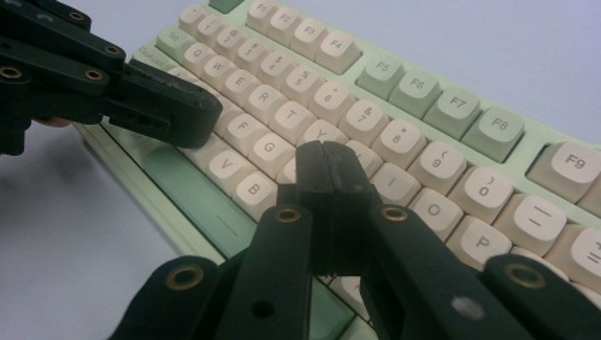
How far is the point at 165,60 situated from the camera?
177mm

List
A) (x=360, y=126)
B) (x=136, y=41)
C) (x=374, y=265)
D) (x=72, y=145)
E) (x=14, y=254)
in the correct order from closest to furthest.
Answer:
(x=374, y=265), (x=360, y=126), (x=14, y=254), (x=72, y=145), (x=136, y=41)

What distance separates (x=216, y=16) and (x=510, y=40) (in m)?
0.192

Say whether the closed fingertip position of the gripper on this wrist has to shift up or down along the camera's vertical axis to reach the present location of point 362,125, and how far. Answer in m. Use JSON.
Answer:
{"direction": "up", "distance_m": 0.026}

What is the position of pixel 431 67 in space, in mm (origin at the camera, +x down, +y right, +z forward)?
(-65, 84, 195)

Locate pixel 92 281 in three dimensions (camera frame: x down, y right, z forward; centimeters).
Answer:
(5.4, -10.0, 14.7)

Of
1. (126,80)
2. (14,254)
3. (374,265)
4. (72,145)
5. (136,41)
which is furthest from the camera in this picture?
(136,41)

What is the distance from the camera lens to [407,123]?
131 millimetres

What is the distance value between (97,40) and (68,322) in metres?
0.124

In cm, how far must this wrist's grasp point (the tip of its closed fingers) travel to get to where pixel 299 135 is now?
3.8

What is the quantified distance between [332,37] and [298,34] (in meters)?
0.019

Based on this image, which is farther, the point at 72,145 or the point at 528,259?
the point at 72,145

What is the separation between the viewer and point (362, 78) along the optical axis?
0.151 m

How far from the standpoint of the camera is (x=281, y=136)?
147 millimetres

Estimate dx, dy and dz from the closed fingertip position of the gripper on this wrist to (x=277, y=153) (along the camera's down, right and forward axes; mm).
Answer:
(-14, -19, 24)

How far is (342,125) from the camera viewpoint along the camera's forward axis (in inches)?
5.52

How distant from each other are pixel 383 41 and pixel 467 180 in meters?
0.133

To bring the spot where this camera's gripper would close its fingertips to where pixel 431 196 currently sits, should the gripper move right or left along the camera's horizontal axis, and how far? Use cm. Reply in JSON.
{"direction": "right", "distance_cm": 4.2}

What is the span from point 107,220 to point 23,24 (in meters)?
0.095

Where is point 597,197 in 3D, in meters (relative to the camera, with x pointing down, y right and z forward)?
(0.010, 0.105, 0.108)

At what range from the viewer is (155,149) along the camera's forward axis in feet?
0.488

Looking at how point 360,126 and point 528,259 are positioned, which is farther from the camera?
point 360,126

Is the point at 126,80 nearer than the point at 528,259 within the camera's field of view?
No

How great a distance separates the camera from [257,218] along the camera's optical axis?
126 mm

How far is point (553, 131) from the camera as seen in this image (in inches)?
5.04

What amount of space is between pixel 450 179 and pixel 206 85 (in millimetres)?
128

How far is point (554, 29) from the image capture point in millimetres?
200
